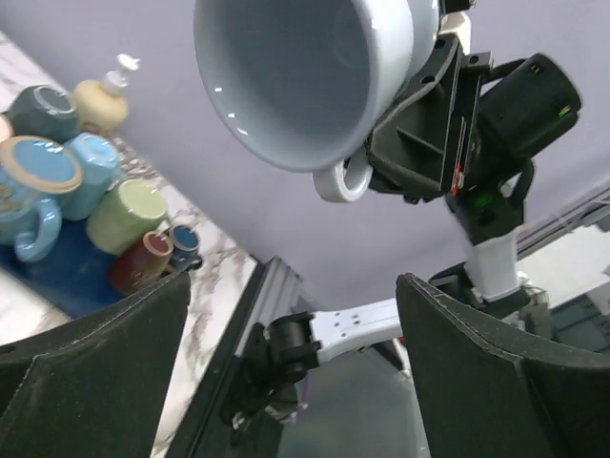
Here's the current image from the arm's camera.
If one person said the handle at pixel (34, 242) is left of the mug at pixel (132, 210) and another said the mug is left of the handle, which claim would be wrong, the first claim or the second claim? the second claim
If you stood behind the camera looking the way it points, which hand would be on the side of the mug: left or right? left
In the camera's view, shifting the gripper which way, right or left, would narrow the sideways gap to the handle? left
